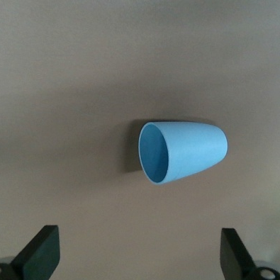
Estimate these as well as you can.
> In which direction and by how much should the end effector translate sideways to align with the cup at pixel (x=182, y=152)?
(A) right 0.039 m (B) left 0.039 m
A
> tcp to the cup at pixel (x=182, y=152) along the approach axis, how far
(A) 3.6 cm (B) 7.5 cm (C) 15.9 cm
C
